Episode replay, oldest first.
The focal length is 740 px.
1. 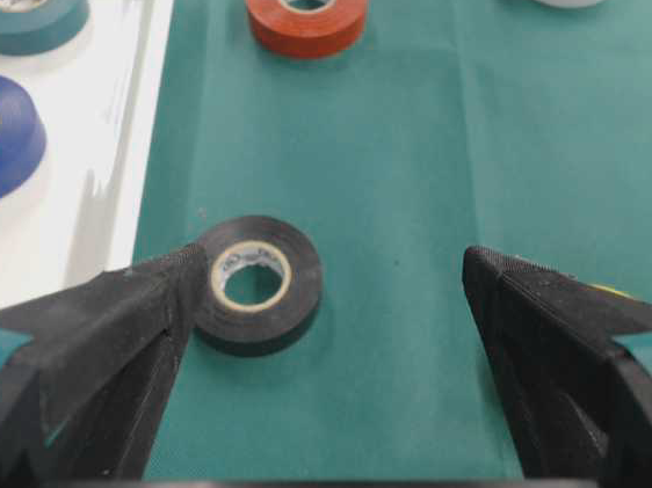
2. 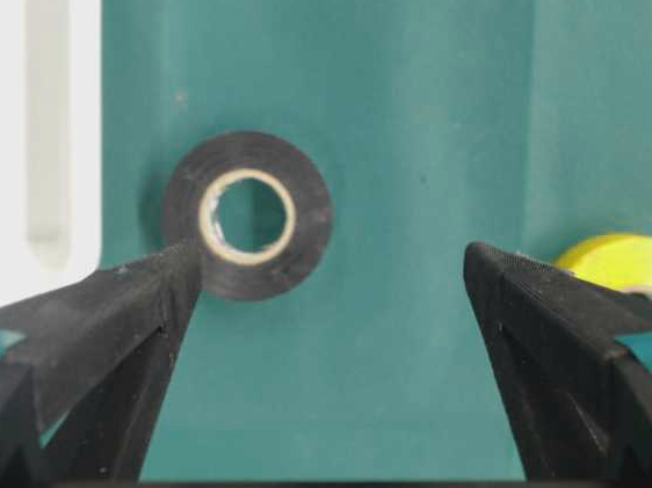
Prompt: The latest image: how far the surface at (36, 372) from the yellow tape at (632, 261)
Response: 25.4 centimetres.

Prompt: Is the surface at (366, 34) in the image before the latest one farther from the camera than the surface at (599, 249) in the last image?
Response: Yes.

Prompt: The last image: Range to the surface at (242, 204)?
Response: 30.1 centimetres.

